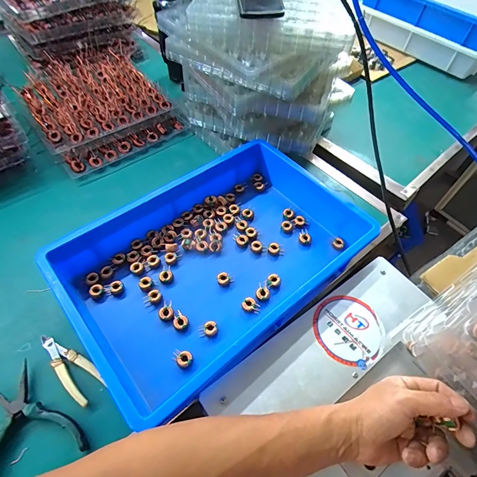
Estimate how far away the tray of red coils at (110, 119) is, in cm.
72.8
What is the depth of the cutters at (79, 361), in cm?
42.7
